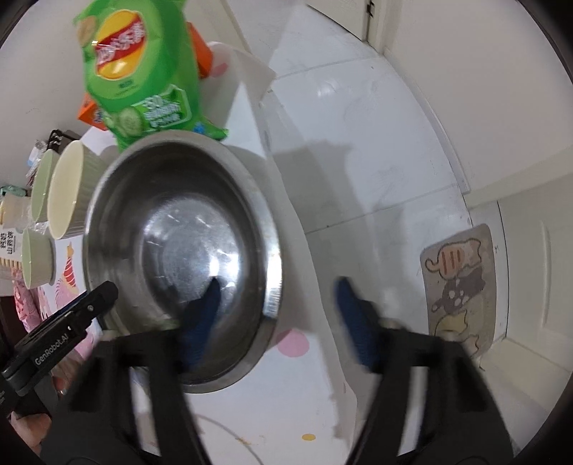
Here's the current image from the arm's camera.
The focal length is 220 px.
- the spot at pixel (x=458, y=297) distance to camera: 69 centimetres.
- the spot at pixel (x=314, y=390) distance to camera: 14 centimetres.
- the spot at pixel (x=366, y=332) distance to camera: 7 centimetres.
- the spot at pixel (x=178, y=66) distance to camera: 11 centimetres.
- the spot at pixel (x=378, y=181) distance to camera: 82 centimetres.
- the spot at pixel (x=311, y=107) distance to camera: 90 centimetres.
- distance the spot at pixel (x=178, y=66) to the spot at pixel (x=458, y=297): 113 centimetres.
